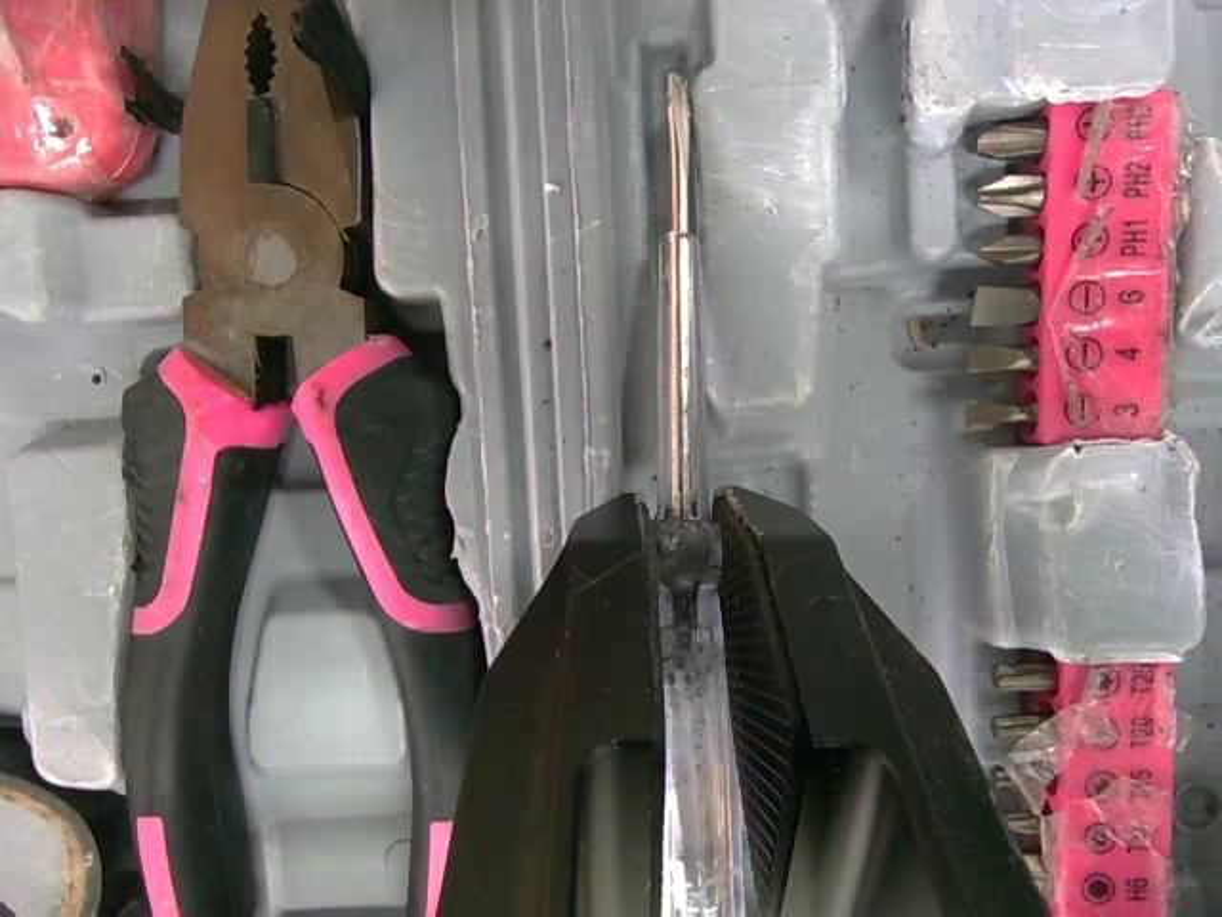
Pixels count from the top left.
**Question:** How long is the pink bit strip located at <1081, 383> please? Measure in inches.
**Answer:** 1.8 in.

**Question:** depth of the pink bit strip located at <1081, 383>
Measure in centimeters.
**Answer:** 10.4 cm.

